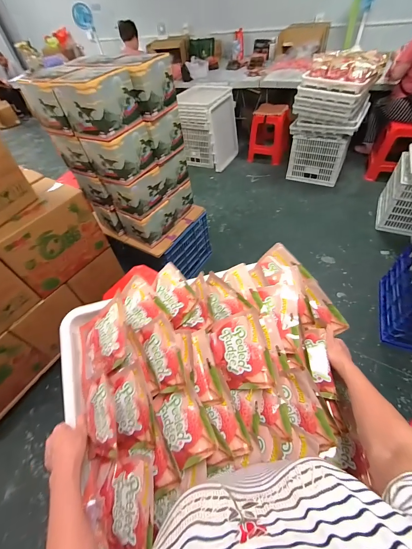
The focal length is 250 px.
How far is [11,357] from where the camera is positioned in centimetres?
124.7

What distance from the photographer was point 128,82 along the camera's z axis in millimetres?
1036

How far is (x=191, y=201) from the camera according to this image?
1.662 m

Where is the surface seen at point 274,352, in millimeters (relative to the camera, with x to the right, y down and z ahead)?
(151, 173, 558)

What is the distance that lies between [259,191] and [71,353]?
2338 mm

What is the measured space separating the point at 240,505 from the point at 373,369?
4.572ft

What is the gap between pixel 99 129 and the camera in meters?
1.028

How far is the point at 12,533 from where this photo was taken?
1145 mm

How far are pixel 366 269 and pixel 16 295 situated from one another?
80.39 inches

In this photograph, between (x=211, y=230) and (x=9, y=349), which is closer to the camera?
(x=9, y=349)

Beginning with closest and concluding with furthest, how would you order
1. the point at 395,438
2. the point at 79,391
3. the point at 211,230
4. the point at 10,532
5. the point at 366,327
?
the point at 395,438
the point at 79,391
the point at 10,532
the point at 366,327
the point at 211,230

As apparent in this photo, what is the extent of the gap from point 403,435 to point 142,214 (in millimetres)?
1279

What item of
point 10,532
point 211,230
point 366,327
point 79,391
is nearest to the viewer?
point 79,391

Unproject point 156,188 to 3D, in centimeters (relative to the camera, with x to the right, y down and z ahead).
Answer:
(-26.9, -46.5, 135.0)

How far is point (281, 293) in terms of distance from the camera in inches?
23.44

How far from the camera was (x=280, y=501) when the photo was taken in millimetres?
264

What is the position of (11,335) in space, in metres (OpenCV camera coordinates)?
(-0.943, 0.295, 1.215)

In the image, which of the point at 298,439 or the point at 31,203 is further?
the point at 31,203

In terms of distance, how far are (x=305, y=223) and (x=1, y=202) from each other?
1.968 meters

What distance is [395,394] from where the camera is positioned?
1263 millimetres

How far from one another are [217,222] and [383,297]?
1.389 metres

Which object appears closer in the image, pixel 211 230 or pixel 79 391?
pixel 79 391

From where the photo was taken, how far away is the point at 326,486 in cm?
25.9
